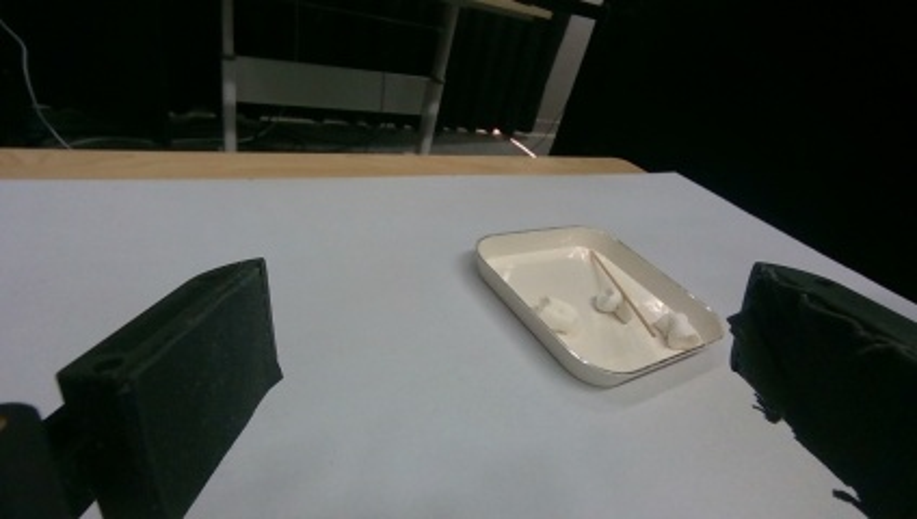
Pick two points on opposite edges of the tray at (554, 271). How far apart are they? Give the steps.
True size: about 15.3 cm
Edges: (498, 233), (669, 362)
Size in pixels = sqrt((669 - 498)^2 + (362 - 233)^2) = 214 px
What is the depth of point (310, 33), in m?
1.752
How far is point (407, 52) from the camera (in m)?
1.982
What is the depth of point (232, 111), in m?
1.546
